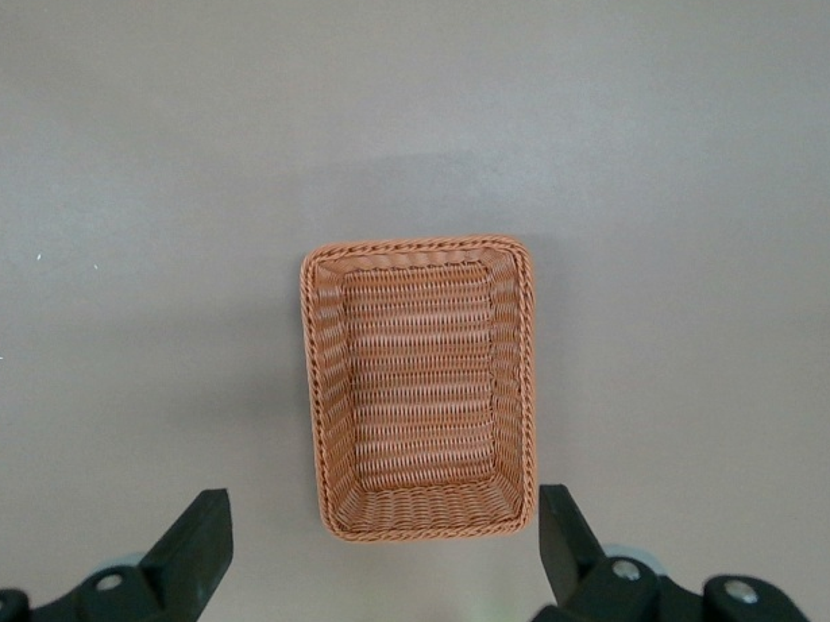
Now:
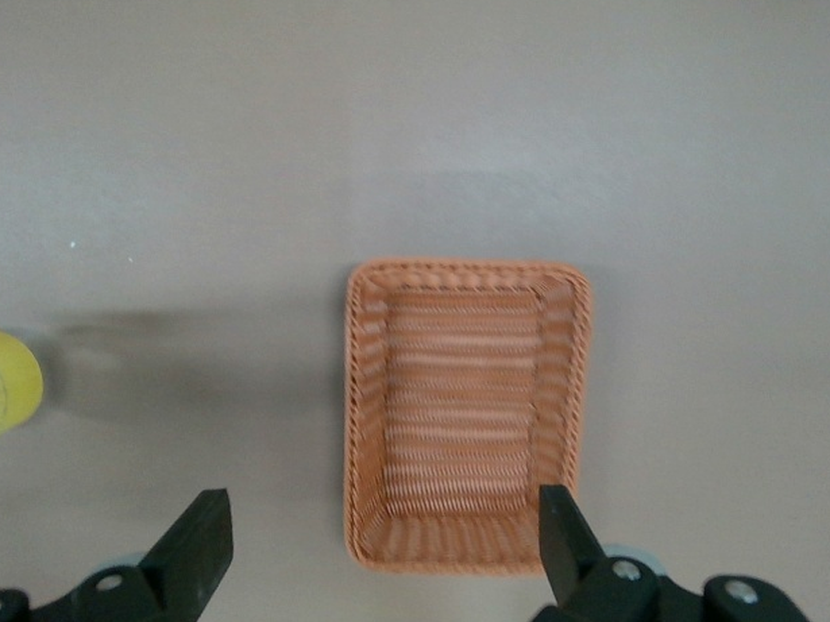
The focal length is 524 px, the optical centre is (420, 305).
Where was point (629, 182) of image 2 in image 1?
[563, 152]
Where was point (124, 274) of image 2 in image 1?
[91, 281]
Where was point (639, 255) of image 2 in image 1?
[579, 222]
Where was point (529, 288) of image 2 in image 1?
[476, 261]
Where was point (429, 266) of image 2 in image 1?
[375, 248]
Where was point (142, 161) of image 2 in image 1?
[97, 171]
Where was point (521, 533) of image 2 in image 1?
[490, 497]
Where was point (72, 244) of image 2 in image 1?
[38, 257]
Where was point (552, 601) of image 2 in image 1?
on the gripper
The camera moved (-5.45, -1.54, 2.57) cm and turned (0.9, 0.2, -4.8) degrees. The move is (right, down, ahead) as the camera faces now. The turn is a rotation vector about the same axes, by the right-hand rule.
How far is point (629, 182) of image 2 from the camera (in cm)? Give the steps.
Match in image 1: (563, 152)
Lens distortion: small
Without the rotation = (563, 152) rotated by (-0.9, -0.2, 4.8) degrees = (572, 173)
Shift in x = 572 - 629 = -57 px
Pixels from centre = 572 - 420 = 152 px
Depth = (focal length * move right - pixels from centre * move ahead) / shift = (524 * (-5.45) - 152 * 2.57) / (-57) = (-2855.8 - 390.64) / (-57) = -3246.44 / (-57) = 57.0 cm
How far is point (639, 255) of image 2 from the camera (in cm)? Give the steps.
Match in image 1: (579, 222)
Lens distortion: small
Without the rotation = (579, 222) rotated by (-0.9, -0.2, 4.8) degrees = (583, 244)
Shift in x = 583 - 639 = -56 px
Pixels from centre = 583 - 420 = 163 px
Depth = (focal length * move right - pixels from centre * move ahead) / shift = (524 * (-5.45) - 163 * 2.57) / (-56) = (-2855.8 - 418.91) / (-56) = -3274.71 / (-56) = 58.5 cm
